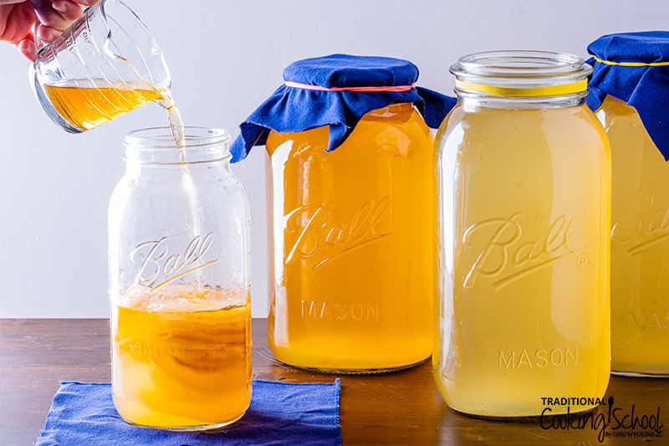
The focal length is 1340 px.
Estimate the actual length of the amber liquid in jar at (354,244).

23.0 centimeters

how long is the glass jar lid rim at (520,65)

11.4 centimeters

Please check if the amber liquid in jar at (354,244)'s width goes beyond 6 centimeters. Return a boolean.

True

please estimate depth for the blue cloth cover at (337,103)

114.2 centimeters

